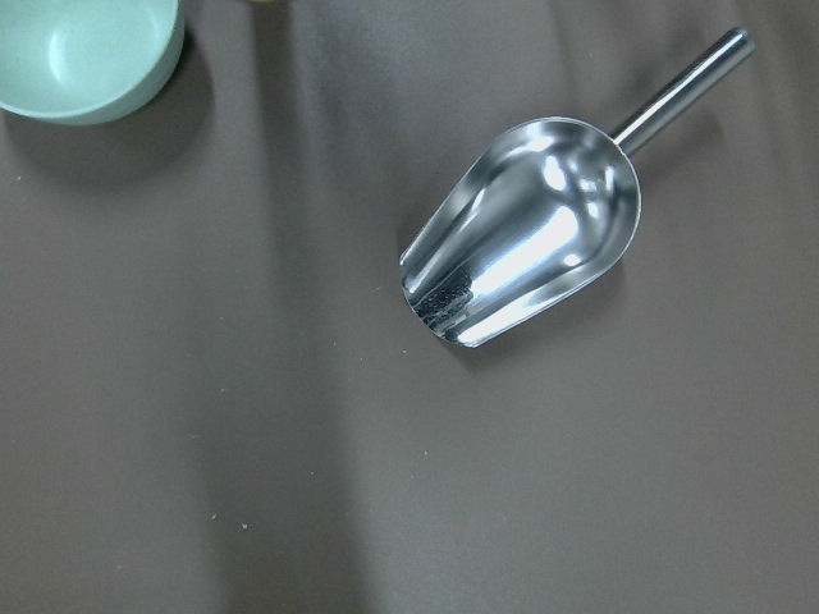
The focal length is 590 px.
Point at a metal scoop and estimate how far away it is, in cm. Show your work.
Position in the image: (541, 216)
Opposite edges: (522, 124), (636, 221)
Size in the image = sqrt((636 - 522)^2 + (221 - 124)^2) = 150 px
True size: about 8.4 cm
Depth = focal length * true size / size in the image = 590 * 8.4 / 150 = 33.0 cm
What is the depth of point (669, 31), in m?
0.376
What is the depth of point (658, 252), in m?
0.365
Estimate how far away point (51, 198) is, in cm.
37.2
